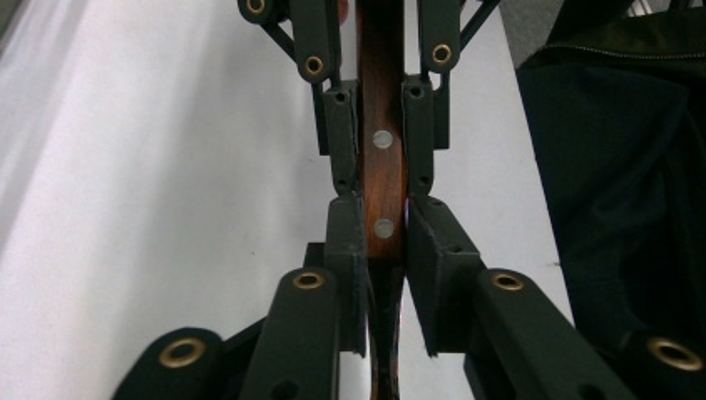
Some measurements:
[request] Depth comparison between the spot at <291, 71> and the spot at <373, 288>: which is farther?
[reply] The spot at <291, 71>
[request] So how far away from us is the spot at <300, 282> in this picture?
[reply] About 0.069 m
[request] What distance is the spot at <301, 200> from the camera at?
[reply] About 0.165 m
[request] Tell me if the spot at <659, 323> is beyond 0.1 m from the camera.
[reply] Yep
